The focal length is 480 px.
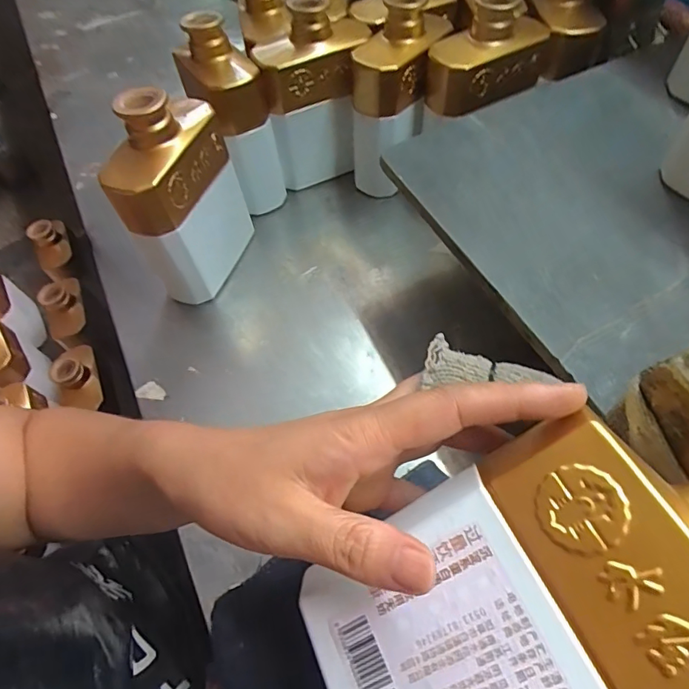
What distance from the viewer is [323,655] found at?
0.182 m

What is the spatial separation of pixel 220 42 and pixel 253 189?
0.134 m

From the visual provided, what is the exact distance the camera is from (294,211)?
0.533m

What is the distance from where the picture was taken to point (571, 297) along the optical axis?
28.8 cm

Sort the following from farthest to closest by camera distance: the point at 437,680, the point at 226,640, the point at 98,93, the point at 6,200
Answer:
the point at 6,200 > the point at 98,93 > the point at 226,640 > the point at 437,680

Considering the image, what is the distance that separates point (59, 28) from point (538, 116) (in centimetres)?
67.4

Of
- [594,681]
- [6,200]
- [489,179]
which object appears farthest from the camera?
[6,200]

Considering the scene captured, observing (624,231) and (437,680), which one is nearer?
(437,680)

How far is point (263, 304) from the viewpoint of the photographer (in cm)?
45.6

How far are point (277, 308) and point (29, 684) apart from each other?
1.054 ft

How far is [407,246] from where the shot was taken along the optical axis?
48.8cm

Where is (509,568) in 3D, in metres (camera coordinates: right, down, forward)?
(0.055, 0.074, 0.158)

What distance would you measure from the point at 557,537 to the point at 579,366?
0.139 meters

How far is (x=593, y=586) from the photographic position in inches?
5.70

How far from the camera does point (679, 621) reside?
0.132 meters

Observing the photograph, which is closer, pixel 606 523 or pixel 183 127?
pixel 606 523

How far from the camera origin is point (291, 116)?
1.516 feet

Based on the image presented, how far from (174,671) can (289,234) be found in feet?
1.275

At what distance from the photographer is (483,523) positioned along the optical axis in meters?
0.166

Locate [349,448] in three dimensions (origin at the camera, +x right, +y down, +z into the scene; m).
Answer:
(0.002, 0.038, 0.175)

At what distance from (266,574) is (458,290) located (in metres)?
0.292

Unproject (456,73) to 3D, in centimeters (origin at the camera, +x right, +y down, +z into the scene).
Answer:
(9.8, -23.6, 41.6)

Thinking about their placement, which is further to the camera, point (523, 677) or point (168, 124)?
point (168, 124)
